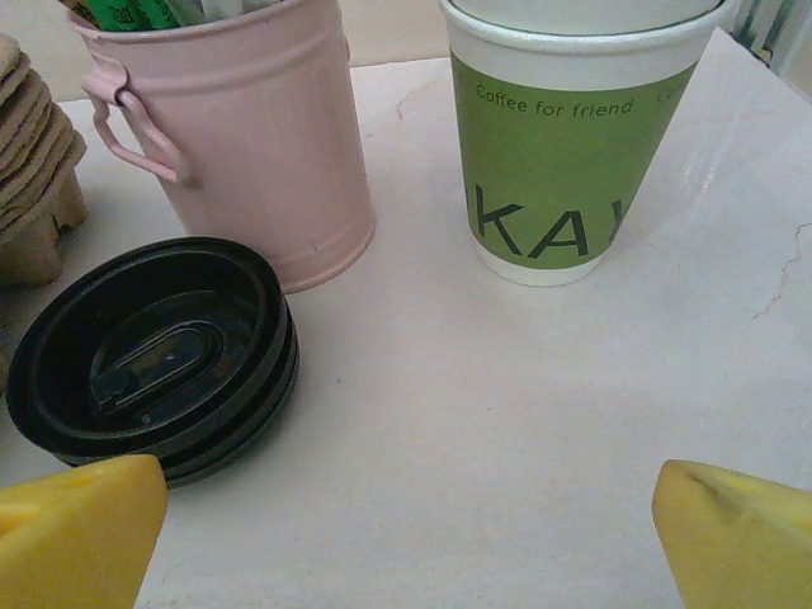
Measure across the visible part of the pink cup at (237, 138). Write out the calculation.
Real size ~ 9.2 cm
Opposite edges: (121, 157), (357, 120)
Apparent size = sqrt((357 - 121)**2 + (157 - 120)**2) = 239 px
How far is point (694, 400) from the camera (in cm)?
17.8
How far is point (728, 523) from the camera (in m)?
0.075
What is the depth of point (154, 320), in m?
0.197
